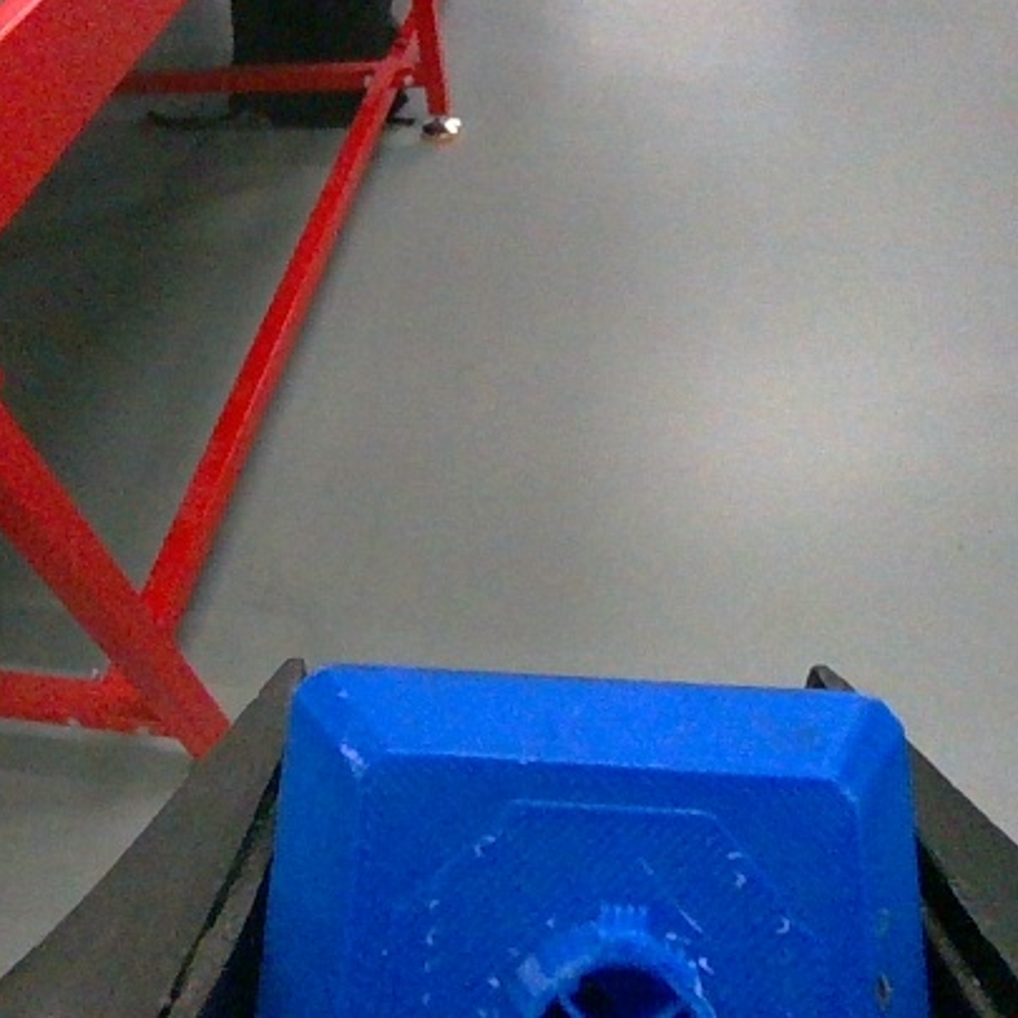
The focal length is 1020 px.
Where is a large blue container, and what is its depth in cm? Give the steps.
Position in the image: (509, 848)
Endpoints: (277, 843), (913, 843)
Span in the image = 913 - 277 = 636 px
Real span ≈ 4.2 cm
Distance = focal length * real span / span in the image = 1020 * 4.2 / 636 = 6.7 cm
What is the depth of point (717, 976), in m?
0.061
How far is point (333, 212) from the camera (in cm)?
164.0
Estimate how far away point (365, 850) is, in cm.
6.6
